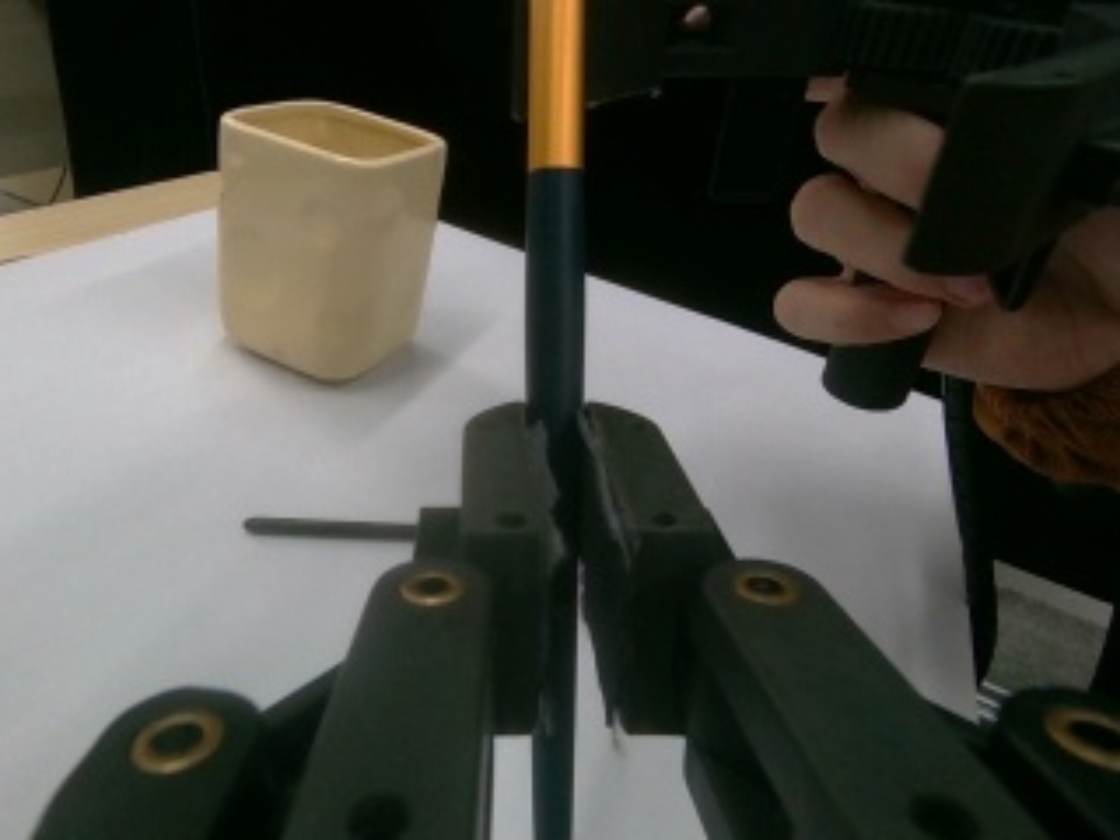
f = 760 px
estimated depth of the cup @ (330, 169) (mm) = 307
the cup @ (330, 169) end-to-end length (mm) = 139
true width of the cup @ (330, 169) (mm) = 93
